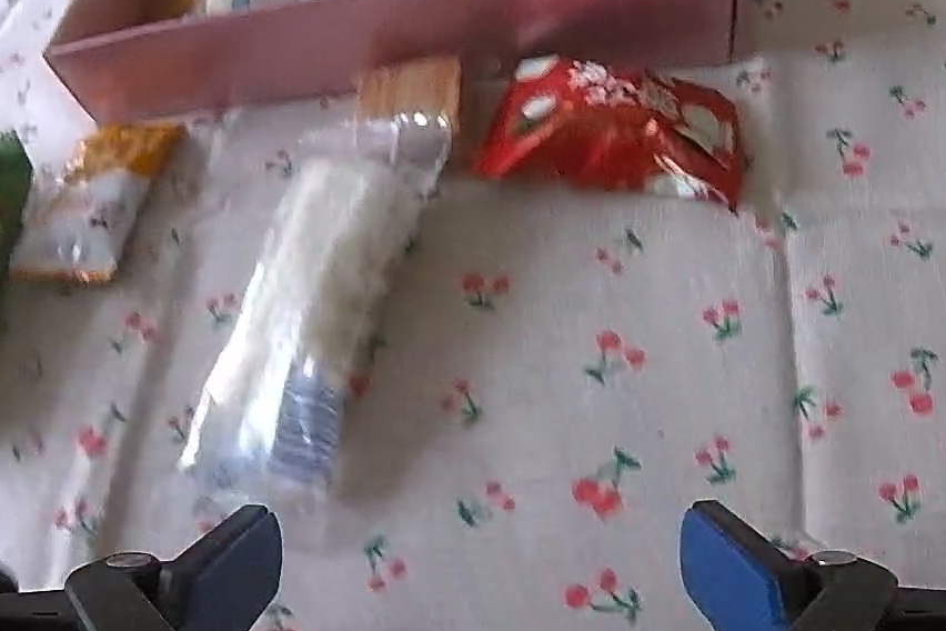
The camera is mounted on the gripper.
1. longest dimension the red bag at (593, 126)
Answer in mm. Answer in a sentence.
The length of the red bag at (593, 126) is about 75 millimetres.
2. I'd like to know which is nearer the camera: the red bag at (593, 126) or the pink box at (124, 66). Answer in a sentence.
In the depth comparison of the red bag at (593, 126) and the pink box at (124, 66), the closer one is the red bag.
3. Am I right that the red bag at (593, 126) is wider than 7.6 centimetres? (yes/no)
No.
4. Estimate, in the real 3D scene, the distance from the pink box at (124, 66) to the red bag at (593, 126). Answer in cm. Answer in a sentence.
In the real scene, the pink box at (124, 66) and the red bag at (593, 126) are separated by 17 centimetres, point to point.
